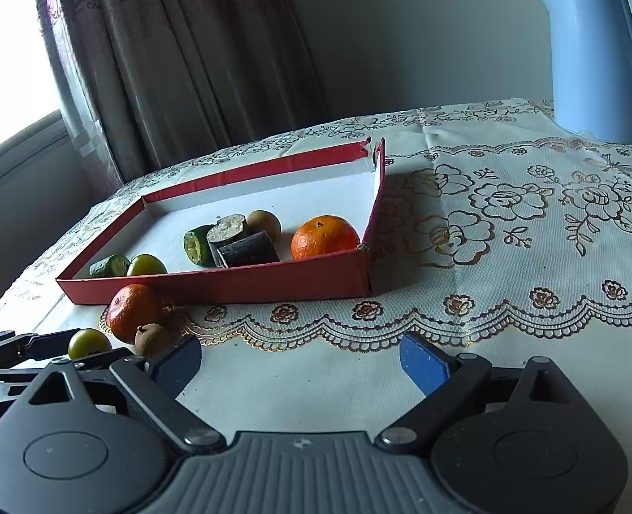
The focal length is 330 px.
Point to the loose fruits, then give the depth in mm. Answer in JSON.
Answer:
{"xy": [135, 311], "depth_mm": 200}

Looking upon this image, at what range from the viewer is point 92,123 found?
0.669 m

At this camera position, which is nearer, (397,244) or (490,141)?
(397,244)

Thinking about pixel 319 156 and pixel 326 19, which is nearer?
pixel 319 156

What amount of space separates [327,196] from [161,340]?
0.202 metres

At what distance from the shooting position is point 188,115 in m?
0.846

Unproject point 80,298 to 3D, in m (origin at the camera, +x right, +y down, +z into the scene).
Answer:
(-0.234, 0.041, 0.273)

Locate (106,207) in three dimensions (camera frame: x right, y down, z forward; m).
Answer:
(-0.435, -0.104, 0.598)

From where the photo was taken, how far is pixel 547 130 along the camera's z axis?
1.117 feet

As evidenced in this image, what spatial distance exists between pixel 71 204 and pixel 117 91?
1.180 ft

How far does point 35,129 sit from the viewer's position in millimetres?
660

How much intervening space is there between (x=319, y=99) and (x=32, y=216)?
43.74 inches

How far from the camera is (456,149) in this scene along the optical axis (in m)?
0.346

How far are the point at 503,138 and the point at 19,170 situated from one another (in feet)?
3.658

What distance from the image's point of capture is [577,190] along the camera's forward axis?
0.218 m

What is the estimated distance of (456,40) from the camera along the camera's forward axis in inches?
31.66

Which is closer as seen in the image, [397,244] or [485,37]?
[397,244]

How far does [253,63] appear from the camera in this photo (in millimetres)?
1044
